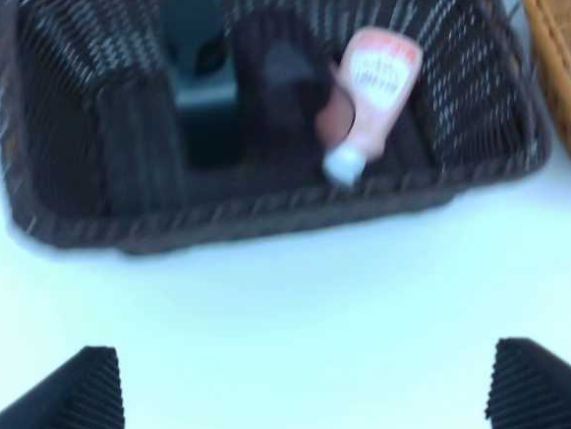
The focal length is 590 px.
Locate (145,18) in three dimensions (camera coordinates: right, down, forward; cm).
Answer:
(-9.1, -12.8, 39.3)

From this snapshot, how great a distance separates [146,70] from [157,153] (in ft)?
0.20

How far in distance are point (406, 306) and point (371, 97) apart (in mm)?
140

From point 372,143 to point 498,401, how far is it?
0.27m

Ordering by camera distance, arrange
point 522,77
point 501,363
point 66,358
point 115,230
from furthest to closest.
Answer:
point 66,358, point 522,77, point 115,230, point 501,363

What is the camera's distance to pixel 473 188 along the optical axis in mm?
324

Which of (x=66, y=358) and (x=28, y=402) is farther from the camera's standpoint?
(x=66, y=358)

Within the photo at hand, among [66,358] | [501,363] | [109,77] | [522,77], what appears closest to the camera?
[501,363]

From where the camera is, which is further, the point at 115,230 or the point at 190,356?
the point at 190,356

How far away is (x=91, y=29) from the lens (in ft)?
1.28

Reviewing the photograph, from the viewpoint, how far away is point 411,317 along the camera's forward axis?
0.40 metres

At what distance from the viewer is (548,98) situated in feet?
1.41

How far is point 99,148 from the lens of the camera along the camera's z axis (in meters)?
0.41

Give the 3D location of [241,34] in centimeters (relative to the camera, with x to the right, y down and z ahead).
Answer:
(-2.7, -11.1, 37.1)

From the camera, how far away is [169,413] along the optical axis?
371 millimetres

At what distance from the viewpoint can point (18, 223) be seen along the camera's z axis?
29.9cm

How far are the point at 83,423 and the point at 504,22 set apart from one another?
0.34 meters

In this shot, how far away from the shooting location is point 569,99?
0.38m

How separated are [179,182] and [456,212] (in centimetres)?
19.7

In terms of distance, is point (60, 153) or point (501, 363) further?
point (60, 153)

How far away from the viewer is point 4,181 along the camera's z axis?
0.31m

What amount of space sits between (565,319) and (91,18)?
36.8 centimetres

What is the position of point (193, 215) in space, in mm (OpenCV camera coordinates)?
(-47, 1, 301)
